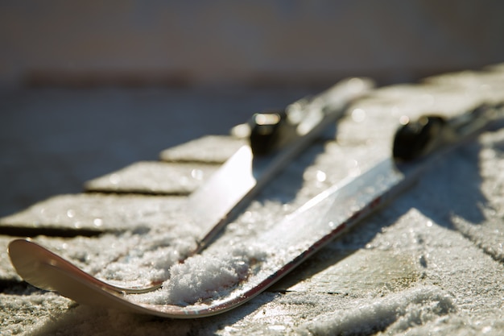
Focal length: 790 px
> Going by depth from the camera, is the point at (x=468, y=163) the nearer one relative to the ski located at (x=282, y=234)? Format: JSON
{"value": false}
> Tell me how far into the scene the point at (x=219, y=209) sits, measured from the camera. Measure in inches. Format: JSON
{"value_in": 51.8}
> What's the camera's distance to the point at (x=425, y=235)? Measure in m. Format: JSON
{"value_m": 1.207}
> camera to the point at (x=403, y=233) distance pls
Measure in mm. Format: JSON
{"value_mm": 1224}
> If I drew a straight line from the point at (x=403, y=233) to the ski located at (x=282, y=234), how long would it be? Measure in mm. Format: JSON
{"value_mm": 191}
